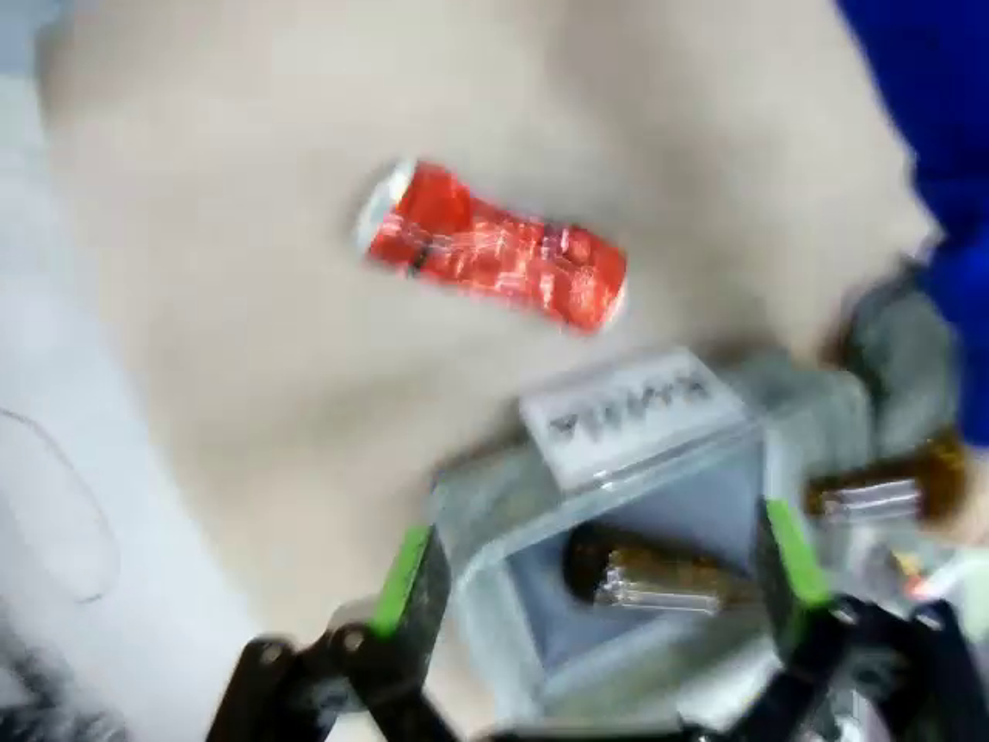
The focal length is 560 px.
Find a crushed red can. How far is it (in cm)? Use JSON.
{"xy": [424, 224], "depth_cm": 24.4}
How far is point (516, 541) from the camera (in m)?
0.25
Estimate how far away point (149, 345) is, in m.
0.26
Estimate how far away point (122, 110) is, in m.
0.23
